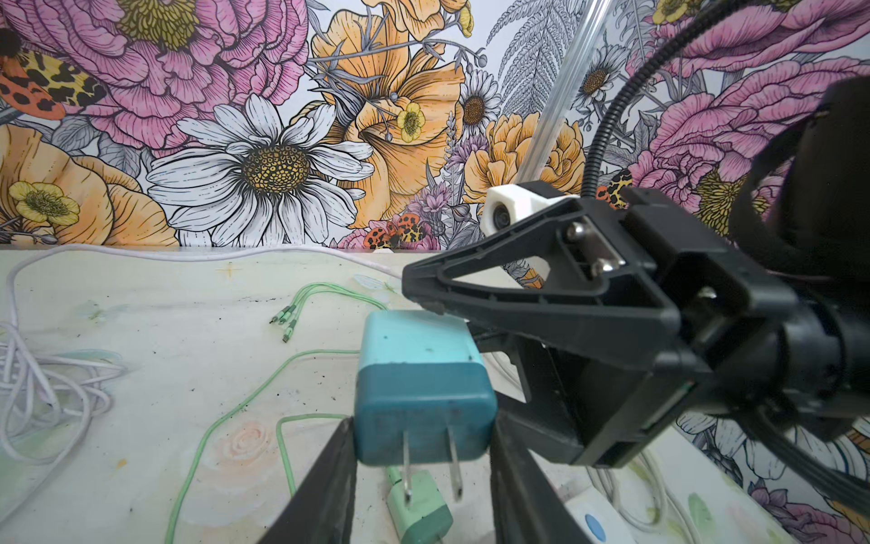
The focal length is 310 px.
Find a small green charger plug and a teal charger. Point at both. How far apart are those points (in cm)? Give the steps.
Small green charger plug: pixel (424, 518), depth ~ 25.1 cm
Teal charger: pixel (424, 388), depth ~ 8.6 cm
Offset in the image plane ~ 16.4 cm
Depth offset = 25.1 - 8.6 = 16.5 cm
Total distance = sqrt(offset in the image plane**2 + depth offset**2) = sqrt(16.4**2 + 16.5**2) = 23.3 cm
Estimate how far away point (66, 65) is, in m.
0.357
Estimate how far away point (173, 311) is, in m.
0.377
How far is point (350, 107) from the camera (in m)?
0.521
